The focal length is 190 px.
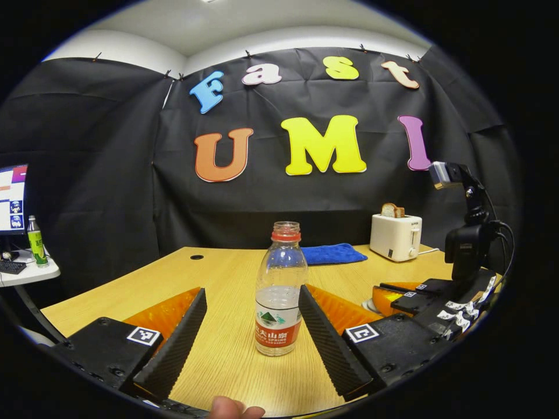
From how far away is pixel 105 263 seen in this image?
0.51 m

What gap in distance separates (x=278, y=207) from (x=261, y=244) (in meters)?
0.19

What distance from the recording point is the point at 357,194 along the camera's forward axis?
68.6 cm

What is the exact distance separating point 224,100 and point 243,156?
415 mm

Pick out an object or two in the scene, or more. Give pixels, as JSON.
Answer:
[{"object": "clear water bottle", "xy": [280, 294]}, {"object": "monitor", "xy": [1, 201]}, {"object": "wooden table", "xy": [233, 372]}, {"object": "green bottle", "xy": [36, 248]}]

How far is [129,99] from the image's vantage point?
0.58 metres

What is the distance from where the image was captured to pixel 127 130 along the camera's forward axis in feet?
2.00

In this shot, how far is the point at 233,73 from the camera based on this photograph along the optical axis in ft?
2.59

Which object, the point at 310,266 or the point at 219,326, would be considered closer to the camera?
the point at 219,326

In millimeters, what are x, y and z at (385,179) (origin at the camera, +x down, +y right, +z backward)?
(-141, 442, -676)

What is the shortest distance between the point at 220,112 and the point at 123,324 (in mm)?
984

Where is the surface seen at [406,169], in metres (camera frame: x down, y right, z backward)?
(-0.201, 0.565, -0.665)

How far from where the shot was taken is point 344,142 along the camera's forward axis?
0.68m

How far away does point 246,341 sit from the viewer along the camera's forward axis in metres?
0.21

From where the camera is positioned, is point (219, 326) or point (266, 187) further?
point (266, 187)

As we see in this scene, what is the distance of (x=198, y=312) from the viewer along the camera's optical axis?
10.3 cm

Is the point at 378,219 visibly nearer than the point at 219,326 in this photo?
No

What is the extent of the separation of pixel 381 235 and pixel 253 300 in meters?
0.48
